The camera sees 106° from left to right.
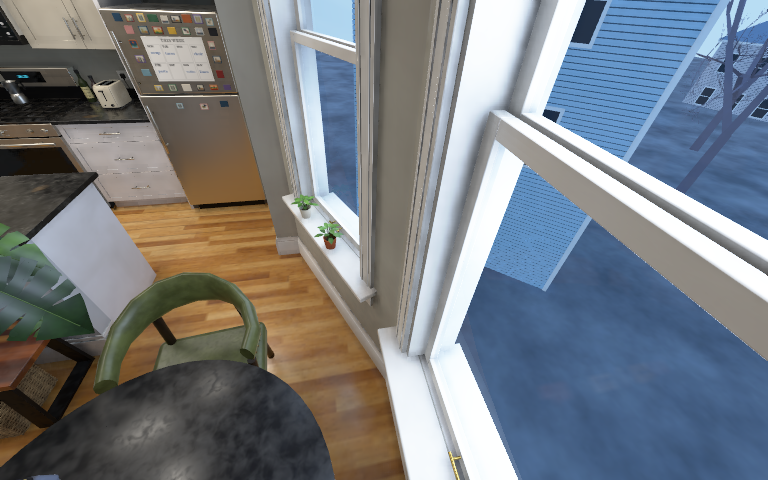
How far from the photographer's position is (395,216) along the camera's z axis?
1.063 meters

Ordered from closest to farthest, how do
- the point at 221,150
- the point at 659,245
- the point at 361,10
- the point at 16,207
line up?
1. the point at 659,245
2. the point at 361,10
3. the point at 16,207
4. the point at 221,150

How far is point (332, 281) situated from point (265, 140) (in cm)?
107.7

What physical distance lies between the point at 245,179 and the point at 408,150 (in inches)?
99.55

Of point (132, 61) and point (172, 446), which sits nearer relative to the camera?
point (172, 446)

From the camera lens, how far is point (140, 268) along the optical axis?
219.6 cm

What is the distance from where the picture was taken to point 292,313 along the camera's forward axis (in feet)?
7.094

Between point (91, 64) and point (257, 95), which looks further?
point (91, 64)

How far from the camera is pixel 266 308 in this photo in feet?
7.172

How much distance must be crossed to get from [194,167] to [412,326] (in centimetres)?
270.2

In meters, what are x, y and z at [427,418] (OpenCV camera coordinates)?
(0.156, 0.638, 1.038)

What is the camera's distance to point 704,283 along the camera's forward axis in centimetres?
26.9

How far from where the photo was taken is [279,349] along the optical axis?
76.60 inches

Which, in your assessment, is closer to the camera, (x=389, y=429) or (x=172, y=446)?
(x=172, y=446)

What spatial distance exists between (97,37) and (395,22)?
305.8cm

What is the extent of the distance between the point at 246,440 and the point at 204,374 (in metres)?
0.305

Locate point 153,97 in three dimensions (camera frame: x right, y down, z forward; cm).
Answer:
(-183.8, -113.6, 231.5)

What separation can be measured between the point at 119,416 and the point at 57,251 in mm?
1167

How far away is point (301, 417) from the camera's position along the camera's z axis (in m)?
0.981

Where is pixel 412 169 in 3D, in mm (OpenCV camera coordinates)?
(86, -213, 879)

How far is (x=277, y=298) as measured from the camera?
88.95 inches

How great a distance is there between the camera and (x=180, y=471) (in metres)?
0.861

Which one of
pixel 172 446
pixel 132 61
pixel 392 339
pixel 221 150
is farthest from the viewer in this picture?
pixel 221 150
